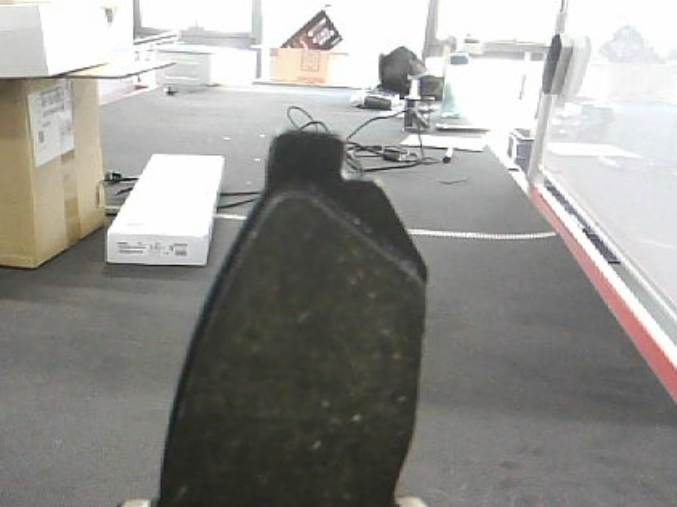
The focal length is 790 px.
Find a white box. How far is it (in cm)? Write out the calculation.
Position in the image: (161, 225)
Endpoints: (122, 208), (213, 211)
Size in the image = √((213 - 122)² + (211 - 208)²) = 91 px
Real size ≈ 14.0 cm
Distance from the camera = focal length · real size / size in the image = 790 · 14.0 / 91 = 121.5 cm
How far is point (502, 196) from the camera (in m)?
1.583
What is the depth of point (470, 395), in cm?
78.4
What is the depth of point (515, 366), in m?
0.850
